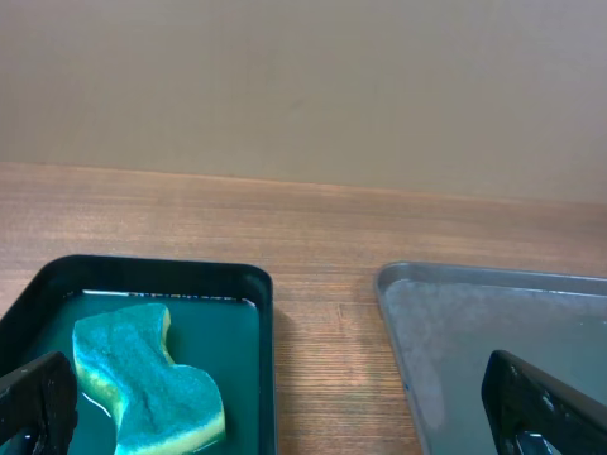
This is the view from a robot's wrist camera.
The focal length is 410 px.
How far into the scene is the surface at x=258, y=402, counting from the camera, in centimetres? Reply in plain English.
It's 27.7 cm away.

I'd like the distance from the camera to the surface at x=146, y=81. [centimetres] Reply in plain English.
53.1 cm.

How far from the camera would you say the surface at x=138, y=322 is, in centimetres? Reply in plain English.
The depth is 28.2 cm.

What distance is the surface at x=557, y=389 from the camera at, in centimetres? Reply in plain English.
The depth is 7.4 cm.

